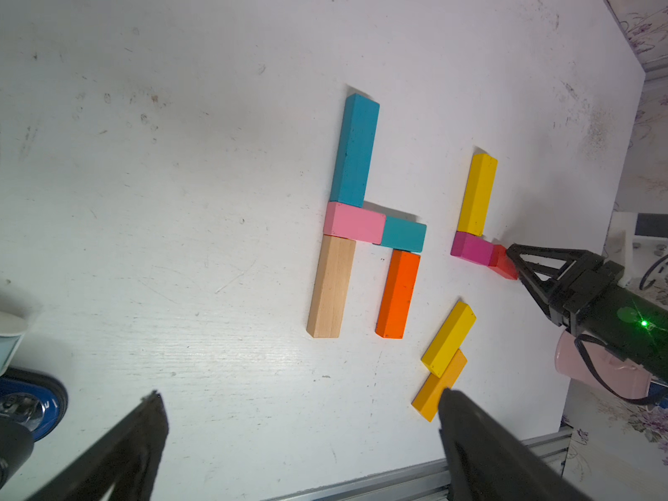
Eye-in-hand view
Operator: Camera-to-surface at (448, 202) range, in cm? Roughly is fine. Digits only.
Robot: 35
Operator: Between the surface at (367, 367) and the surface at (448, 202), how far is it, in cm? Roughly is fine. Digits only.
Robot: 20
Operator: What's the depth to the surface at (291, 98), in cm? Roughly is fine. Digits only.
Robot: 23
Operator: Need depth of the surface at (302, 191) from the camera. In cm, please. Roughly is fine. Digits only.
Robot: 25
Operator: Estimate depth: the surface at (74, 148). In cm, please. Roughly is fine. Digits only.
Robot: 16
